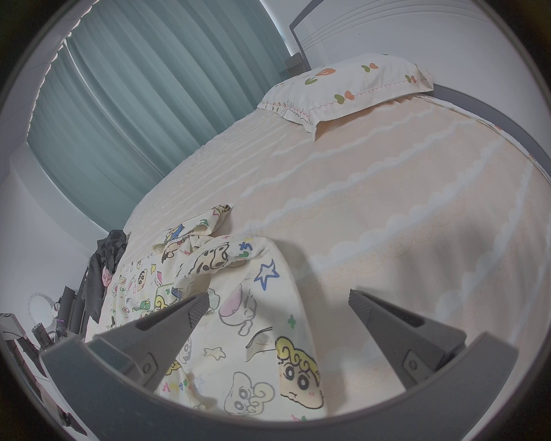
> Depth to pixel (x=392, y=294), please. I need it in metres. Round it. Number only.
0.08
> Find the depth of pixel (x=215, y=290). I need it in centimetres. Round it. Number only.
15
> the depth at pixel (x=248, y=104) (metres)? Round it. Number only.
1.10
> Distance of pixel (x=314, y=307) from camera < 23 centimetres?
yes
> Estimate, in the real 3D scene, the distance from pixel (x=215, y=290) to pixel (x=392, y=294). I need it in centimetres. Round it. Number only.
17
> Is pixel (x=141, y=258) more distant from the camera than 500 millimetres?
no
